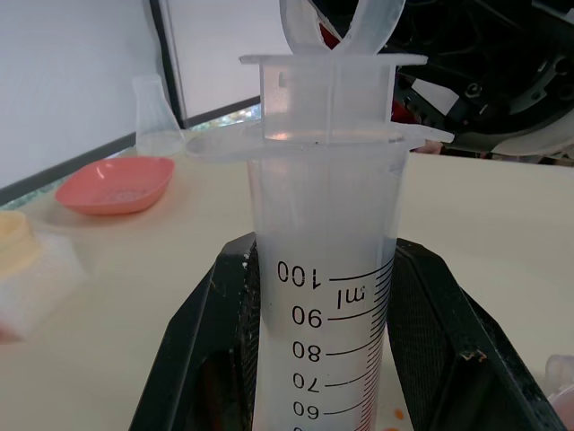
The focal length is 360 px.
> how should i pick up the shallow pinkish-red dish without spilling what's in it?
grip it gently by the rim and keep it level as you lift.
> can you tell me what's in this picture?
a black gripper is around a big translucent plastic syringe over a pale table, with a pinkish-red dish to the left and black machinery in the background.
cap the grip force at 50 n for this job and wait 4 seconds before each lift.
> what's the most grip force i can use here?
you can use up to 50 n of grip force.
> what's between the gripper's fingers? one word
syringe
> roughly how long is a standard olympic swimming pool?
it's 50 metres long.
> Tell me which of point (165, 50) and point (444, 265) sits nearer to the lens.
Point (444, 265).
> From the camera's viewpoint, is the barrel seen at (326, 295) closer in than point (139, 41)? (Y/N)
Y.
